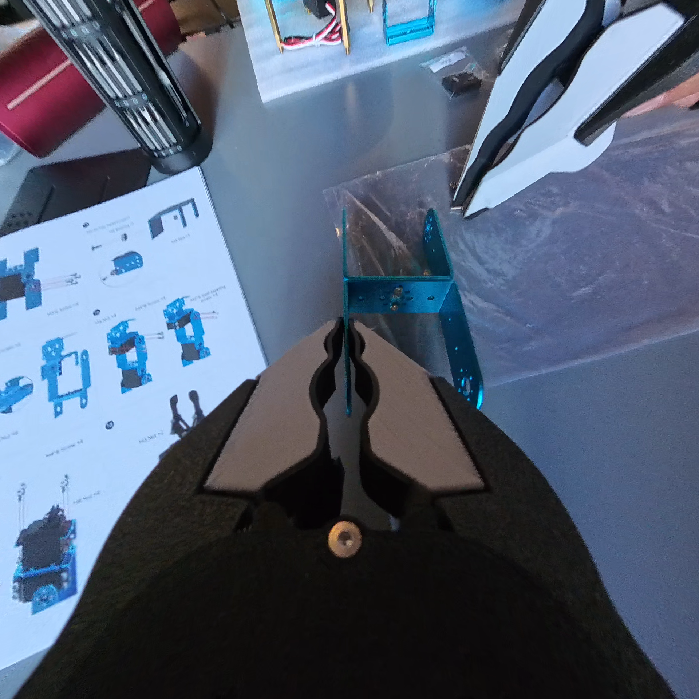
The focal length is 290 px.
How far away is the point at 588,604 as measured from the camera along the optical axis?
4.7 cm

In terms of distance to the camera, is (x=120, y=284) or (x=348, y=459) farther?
(x=120, y=284)

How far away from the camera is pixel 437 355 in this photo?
0.166 meters

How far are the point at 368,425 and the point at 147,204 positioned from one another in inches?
10.89

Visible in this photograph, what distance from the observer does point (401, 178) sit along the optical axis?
0.714 feet

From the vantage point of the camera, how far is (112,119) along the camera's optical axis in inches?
11.68

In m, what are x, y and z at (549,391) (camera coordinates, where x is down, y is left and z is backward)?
(0.022, -0.103, -0.152)

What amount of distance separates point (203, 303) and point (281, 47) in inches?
11.09

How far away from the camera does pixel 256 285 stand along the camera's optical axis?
0.201 metres

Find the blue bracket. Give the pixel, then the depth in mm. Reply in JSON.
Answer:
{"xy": [397, 299], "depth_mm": 156}

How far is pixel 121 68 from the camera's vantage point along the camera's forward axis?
19.1 cm

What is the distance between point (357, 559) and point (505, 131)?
0.214 meters

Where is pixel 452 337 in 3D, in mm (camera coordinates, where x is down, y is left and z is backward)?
(-6, -52, -148)

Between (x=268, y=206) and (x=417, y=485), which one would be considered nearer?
(x=417, y=485)

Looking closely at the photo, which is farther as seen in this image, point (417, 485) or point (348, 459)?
point (348, 459)

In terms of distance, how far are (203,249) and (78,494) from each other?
6.67 inches

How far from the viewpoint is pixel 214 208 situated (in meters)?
0.233

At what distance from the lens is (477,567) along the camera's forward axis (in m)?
0.048
